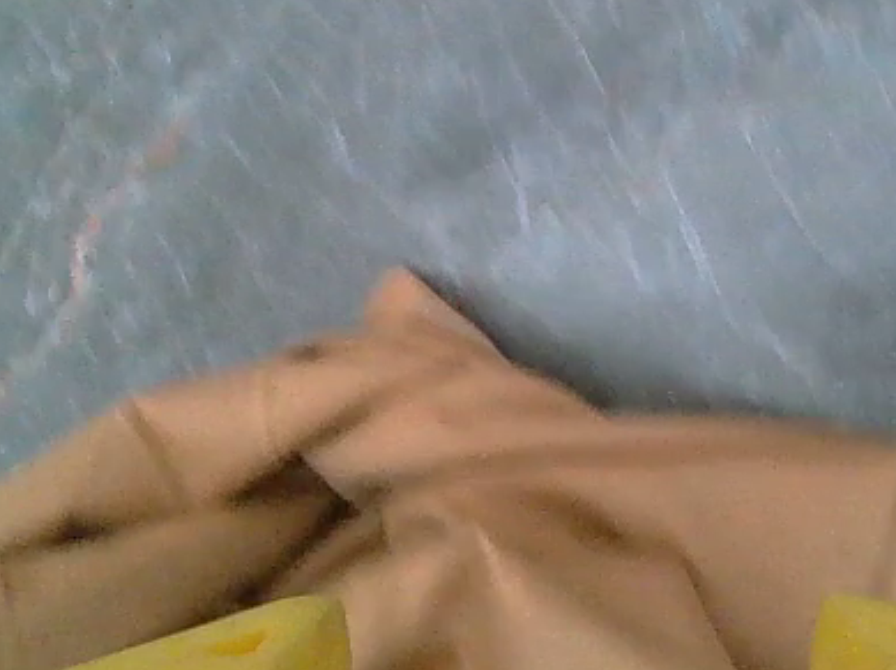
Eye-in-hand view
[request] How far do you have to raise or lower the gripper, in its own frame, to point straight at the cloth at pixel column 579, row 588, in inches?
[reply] 2.2 in down
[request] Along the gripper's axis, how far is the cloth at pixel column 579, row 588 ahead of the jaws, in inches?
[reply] 2.6 in
